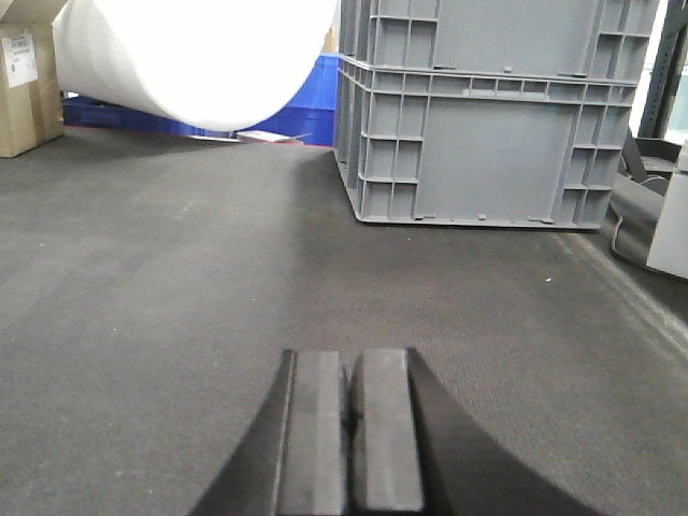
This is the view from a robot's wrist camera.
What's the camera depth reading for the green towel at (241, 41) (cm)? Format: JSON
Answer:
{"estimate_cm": null}
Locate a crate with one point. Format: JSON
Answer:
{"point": [484, 119]}
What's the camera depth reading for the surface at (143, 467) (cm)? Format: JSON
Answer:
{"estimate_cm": 35}
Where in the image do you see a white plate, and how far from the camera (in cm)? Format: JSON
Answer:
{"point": null, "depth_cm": null}
